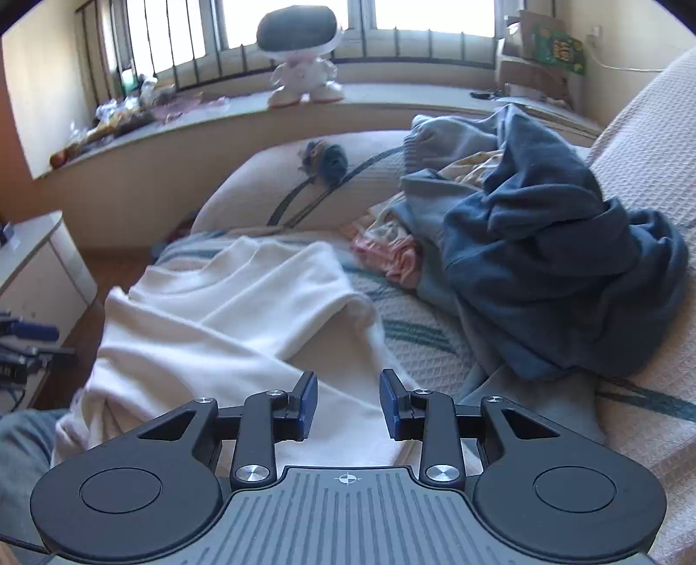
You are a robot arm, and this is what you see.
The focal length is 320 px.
Work out how far the spot at pixel (322, 196) is from the camera's viewpoint. Give it in centimetres. 47.0
Is the spot at pixel (185, 247) or the spot at pixel (593, 277) the nearer one? spot at pixel (593, 277)
From this vantage point, how far off is the spot at pixel (146, 306) in centimetres? 29.5
Camera distance of the spot at pixel (296, 349) in centimetres? 27.3
